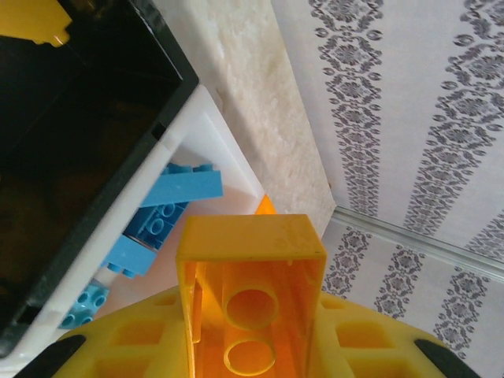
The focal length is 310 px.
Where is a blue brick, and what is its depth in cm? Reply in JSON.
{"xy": [128, 257], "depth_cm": 21.2}
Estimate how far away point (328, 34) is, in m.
0.330
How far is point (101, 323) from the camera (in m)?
0.068
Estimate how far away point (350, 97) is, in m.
0.409
